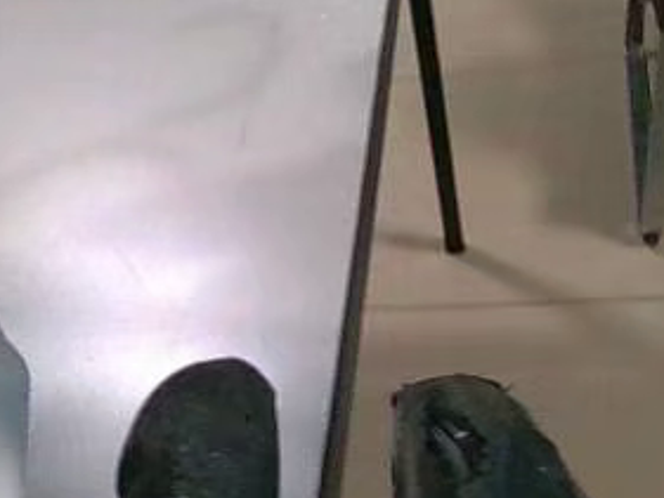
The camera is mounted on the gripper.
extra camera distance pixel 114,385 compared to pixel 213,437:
7 in
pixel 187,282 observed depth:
11 in
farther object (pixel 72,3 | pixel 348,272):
pixel 72,3
